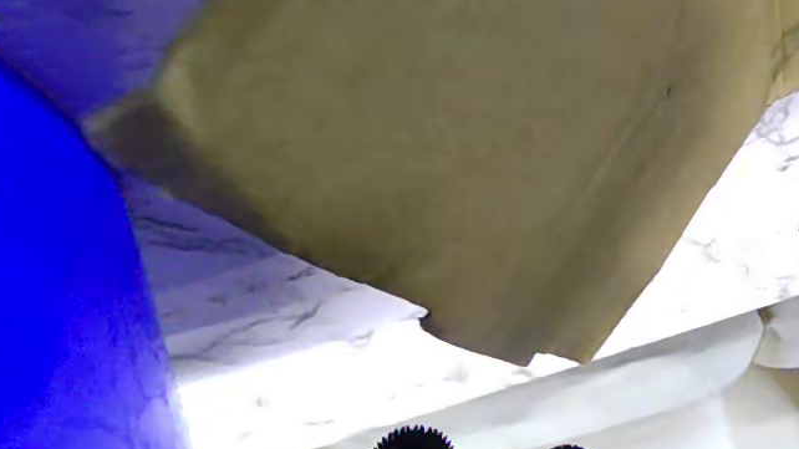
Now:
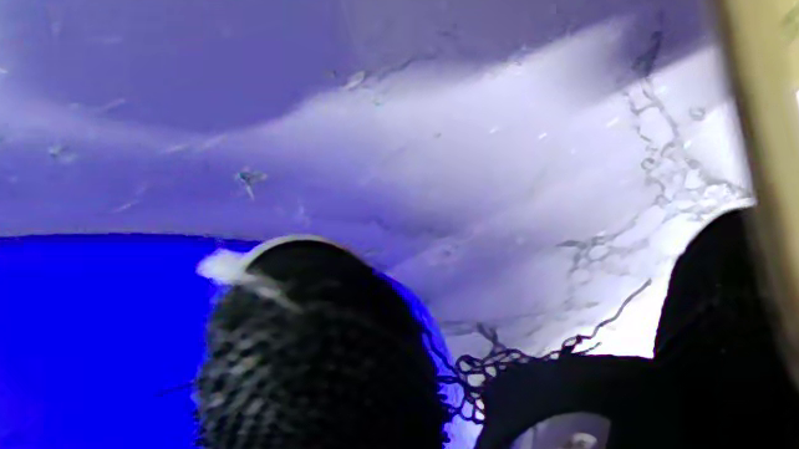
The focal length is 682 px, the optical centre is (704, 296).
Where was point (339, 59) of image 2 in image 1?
out of view
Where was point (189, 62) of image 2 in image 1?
out of view
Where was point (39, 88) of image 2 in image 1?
out of view
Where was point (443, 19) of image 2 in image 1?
out of view
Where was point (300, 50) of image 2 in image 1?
out of view
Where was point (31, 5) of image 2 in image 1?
out of view
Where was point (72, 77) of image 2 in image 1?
out of view
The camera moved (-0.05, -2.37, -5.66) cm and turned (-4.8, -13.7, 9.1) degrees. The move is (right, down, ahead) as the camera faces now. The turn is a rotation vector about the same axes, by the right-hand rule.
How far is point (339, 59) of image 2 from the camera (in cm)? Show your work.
Same point in image 1: out of view, so can't triangulate
Estimated depth ≈ 11.6 cm
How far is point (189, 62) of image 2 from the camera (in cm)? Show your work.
Same point in image 1: out of view, so can't triangulate
Estimated depth ≈ 10.4 cm
